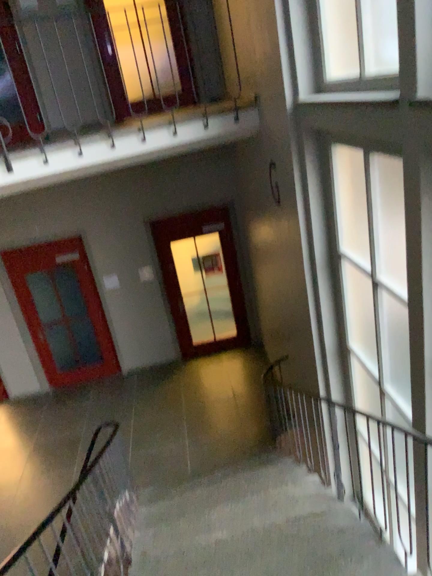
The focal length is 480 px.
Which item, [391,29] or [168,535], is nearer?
[391,29]

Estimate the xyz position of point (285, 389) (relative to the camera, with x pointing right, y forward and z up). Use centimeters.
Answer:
(70, 474, -106)

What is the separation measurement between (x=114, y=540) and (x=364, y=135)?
9.24ft

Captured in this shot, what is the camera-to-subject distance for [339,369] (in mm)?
4152

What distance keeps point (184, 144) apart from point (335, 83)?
5.53 feet

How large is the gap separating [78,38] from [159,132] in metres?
0.97

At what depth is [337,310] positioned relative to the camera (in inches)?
156

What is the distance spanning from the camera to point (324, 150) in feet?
11.4

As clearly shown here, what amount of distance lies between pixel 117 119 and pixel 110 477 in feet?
9.72

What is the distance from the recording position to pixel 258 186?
4855 millimetres

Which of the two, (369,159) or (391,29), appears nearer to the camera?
(391,29)

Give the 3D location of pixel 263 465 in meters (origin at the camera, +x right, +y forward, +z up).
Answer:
(0.46, 4.55, -1.75)

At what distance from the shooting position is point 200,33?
4027mm

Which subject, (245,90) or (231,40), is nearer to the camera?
(231,40)

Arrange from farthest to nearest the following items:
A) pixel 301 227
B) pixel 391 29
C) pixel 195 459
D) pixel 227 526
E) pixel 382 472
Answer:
pixel 195 459 > pixel 301 227 > pixel 227 526 > pixel 382 472 > pixel 391 29

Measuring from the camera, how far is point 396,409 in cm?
314

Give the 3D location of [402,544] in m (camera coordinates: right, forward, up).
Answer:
(1.01, 2.57, -1.41)

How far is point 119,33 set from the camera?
388 cm

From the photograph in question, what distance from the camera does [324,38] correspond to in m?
3.28

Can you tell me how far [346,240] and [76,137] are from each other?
2.36m

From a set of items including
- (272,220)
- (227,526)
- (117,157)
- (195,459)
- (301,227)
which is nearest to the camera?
(227,526)

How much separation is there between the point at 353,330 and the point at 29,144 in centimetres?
306

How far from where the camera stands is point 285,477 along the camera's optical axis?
4.18 metres
